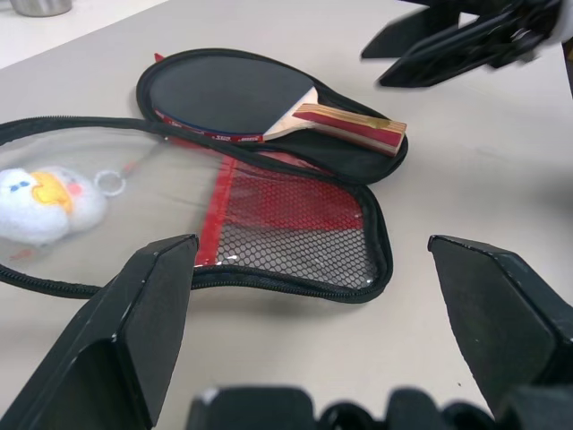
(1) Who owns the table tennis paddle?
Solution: The photo can't tell me who owns it.
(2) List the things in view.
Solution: Table tennis paddle, open black case, white plush keychain, gripper fingers, metallic round object, pale tabletop
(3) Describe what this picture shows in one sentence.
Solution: A table tennis paddle rests on an open black case with red trim and mesh on a pale tabletop, with a small white plush keychain nearby and dark robot gripper fingers in view.
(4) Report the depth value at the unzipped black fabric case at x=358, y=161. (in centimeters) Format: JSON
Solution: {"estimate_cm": 29.2}
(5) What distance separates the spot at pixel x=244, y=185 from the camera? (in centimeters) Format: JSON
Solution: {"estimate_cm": 26.0}
